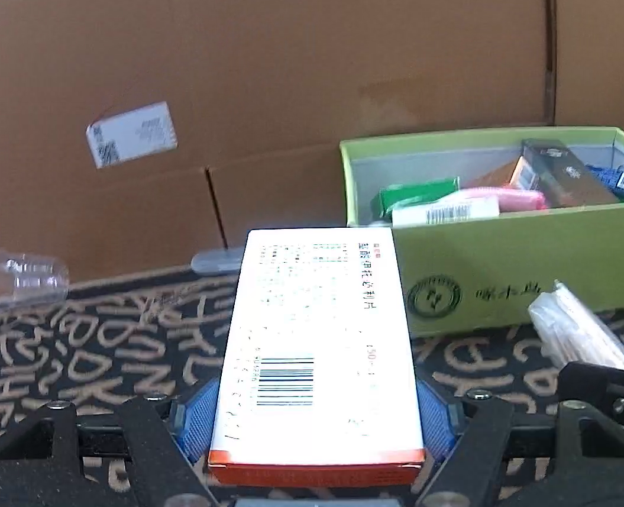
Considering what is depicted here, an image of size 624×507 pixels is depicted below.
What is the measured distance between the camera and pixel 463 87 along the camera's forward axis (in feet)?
1.18

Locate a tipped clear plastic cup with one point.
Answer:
(23, 278)

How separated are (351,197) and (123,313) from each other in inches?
8.63

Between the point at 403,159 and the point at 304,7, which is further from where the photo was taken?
the point at 403,159

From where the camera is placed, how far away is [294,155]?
0.38 metres

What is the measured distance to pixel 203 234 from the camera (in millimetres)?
404

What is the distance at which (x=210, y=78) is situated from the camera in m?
0.34

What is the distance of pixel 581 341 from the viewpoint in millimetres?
139

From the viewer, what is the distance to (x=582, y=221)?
22.8 cm

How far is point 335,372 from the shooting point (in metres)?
0.13

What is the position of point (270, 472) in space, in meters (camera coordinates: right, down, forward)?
(-0.011, 0.058, 0.107)

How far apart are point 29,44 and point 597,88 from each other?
540mm

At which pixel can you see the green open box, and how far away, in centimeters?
[529,260], 24.5 centimeters

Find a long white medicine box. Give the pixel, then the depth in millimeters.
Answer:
(316, 343), 137 millimeters

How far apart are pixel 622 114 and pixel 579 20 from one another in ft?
0.38

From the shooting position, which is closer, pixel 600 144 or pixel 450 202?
pixel 450 202

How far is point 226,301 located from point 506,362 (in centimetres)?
21.7

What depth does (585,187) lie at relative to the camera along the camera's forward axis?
10.29 inches

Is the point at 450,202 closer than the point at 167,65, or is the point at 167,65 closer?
the point at 450,202

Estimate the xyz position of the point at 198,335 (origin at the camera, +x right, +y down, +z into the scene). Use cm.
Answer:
(-8.4, 6.0, 31.4)

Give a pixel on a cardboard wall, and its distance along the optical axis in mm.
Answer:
[322, 47], 332 mm

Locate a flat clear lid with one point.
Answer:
(216,261)
